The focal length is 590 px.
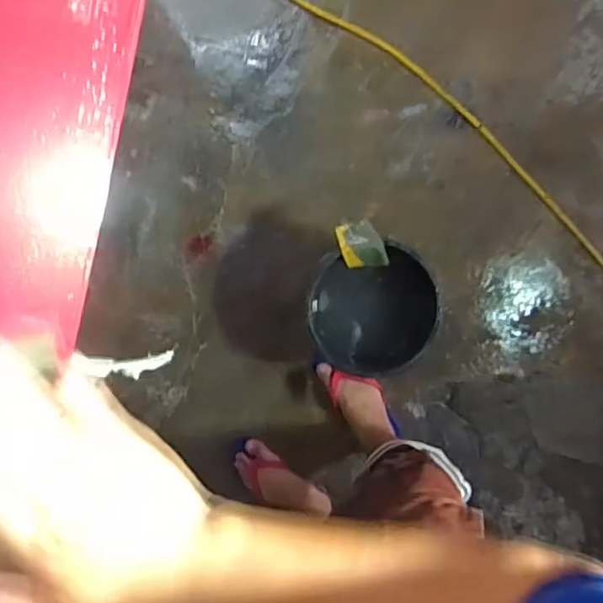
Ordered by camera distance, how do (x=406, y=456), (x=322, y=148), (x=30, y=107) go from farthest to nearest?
1. (x=322, y=148)
2. (x=406, y=456)
3. (x=30, y=107)

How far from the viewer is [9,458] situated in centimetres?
29.3

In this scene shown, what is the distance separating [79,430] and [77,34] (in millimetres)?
203

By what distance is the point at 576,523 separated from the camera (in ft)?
4.486

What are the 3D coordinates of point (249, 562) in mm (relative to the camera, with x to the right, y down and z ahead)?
(-30, 151, 340)

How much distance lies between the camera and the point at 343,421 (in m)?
1.338

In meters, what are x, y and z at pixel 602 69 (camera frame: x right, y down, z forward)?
(0.670, -0.516, 1.305)

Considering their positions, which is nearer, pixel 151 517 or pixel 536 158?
pixel 151 517

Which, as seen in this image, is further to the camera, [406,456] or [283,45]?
[283,45]

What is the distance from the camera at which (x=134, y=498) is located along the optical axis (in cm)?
33.1

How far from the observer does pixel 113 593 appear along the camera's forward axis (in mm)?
316

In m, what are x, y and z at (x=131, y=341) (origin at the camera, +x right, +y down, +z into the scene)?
(-0.412, 0.097, 1.424)

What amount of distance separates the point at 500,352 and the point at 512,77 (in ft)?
2.029

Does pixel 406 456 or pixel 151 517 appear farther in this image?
pixel 406 456

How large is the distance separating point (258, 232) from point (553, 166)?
2.285ft

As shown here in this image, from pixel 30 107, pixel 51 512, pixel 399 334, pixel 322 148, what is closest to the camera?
pixel 30 107

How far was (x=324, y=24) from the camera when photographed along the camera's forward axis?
51.83 inches

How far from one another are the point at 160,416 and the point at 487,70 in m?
1.107

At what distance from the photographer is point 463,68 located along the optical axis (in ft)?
4.403

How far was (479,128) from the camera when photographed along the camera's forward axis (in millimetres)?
1272

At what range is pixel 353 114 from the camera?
4.289 feet

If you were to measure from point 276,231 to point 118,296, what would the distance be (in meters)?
0.417

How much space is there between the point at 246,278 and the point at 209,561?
42.31 inches
